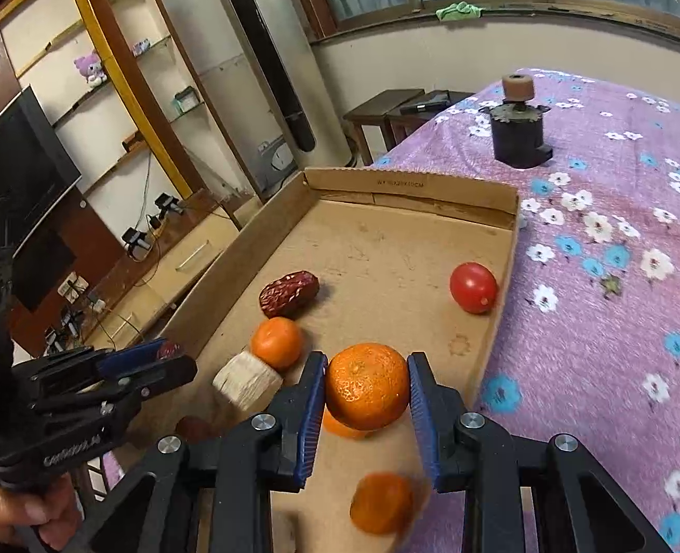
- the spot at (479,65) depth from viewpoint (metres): 1.060
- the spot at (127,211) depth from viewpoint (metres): 1.594
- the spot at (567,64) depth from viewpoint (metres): 0.762
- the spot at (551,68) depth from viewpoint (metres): 0.826
